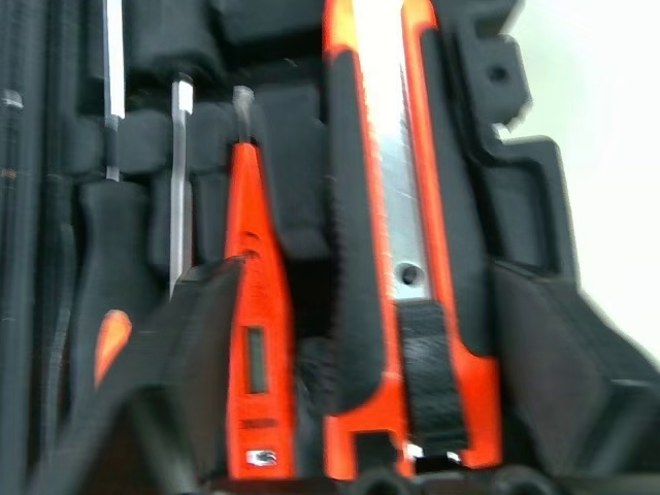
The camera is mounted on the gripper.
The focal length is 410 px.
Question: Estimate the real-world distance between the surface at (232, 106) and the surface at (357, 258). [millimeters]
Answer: 64 millimeters

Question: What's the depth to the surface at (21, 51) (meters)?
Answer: 0.130 meters

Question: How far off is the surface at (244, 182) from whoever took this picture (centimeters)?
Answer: 11.3 centimeters

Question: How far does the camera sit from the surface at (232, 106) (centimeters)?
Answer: 12.2 centimeters

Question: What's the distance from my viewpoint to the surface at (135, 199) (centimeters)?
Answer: 11.9 centimeters

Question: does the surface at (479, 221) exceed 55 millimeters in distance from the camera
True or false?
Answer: true

